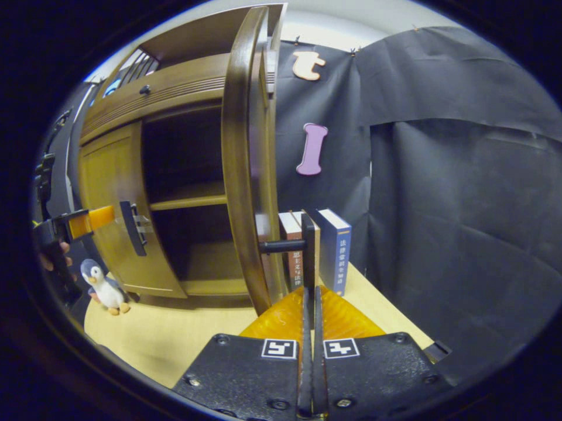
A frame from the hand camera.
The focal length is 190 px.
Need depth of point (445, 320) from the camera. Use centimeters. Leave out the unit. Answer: 39.8
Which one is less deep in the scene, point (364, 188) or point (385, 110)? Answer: point (385, 110)
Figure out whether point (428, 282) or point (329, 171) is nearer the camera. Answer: point (428, 282)
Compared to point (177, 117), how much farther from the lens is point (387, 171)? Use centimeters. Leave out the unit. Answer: 48.6
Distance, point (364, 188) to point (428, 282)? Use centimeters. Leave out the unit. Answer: 73.1
